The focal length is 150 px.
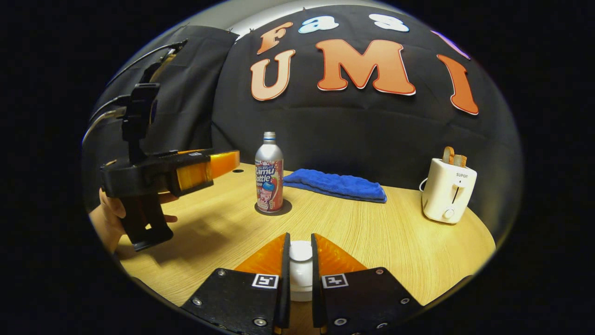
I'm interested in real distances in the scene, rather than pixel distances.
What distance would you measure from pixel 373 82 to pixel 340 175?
0.431 m

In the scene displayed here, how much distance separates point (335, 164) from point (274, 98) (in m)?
0.450

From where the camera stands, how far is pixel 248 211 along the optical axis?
31.8cm

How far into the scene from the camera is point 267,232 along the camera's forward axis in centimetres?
24.9

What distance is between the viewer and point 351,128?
1.618 ft

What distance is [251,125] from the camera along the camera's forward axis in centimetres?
73.0

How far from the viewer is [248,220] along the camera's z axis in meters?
0.284

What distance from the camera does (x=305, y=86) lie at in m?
0.533

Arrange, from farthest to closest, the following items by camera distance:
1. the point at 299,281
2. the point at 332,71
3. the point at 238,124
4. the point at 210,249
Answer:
the point at 238,124 → the point at 332,71 → the point at 210,249 → the point at 299,281

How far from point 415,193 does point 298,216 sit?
43.5 cm

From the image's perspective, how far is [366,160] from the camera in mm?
501

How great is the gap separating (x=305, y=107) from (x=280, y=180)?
40.9 centimetres

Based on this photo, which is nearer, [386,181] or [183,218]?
[183,218]

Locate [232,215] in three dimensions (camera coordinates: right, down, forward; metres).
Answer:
(-0.149, 0.112, 0.298)

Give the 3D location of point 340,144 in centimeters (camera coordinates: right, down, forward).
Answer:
(15.7, -11.6, 53.2)

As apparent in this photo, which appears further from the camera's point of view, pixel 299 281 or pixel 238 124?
pixel 238 124

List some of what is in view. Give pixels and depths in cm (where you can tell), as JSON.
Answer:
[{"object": "white toaster", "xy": [447, 188]}, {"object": "bottle", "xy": [269, 179], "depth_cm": 30.0}, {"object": "blue cloth", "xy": [334, 184], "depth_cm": 44.7}, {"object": "white teacup lid", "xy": [300, 254], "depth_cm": 11.0}]

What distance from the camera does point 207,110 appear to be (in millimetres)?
754
